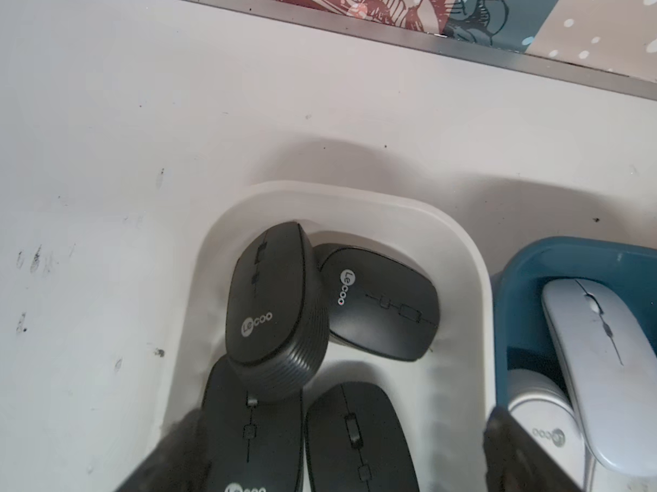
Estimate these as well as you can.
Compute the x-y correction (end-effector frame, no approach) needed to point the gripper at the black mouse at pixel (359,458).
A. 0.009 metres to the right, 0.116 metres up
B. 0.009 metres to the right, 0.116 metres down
B
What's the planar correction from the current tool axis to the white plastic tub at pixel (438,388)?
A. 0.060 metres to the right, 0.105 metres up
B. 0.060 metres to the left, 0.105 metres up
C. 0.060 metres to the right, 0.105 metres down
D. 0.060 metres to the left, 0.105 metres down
C
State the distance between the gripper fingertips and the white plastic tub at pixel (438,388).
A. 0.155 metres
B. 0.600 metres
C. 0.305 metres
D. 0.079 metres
A
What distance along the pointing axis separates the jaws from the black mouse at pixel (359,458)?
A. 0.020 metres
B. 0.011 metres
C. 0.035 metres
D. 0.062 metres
D
